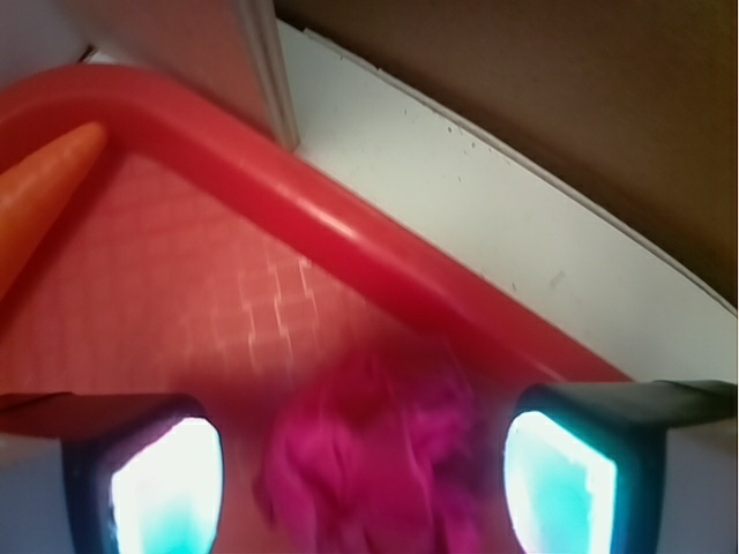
### So how far is the spot at (97, 207) from the spot at (231, 136)? In inches, please.
2.0 inches

### The spot at (492, 296) nearer to the lens than the spot at (567, 274)? True or false?
True

### Along the viewing direction, how far away is the spot at (456, 272)? In inches, please.
3.7 inches

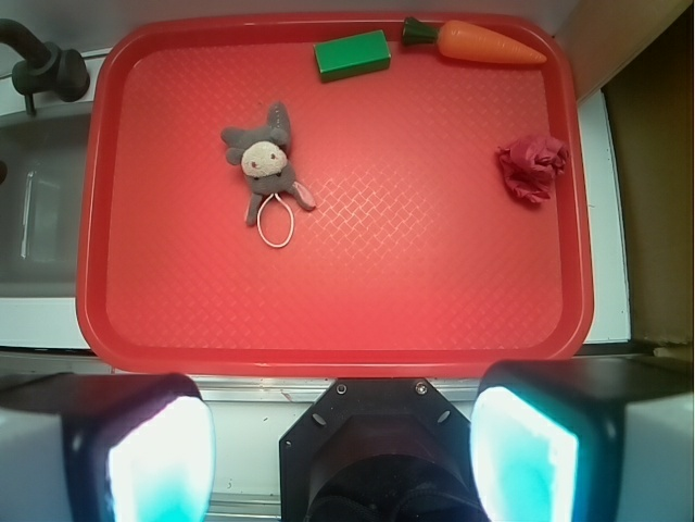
### So how far is the spot at (191, 338) from the spot at (375, 301)? In inches, please.
6.0 inches

### Along the viewing direction, how far away is the spot at (375, 301)? In inches, please.
11.4 inches

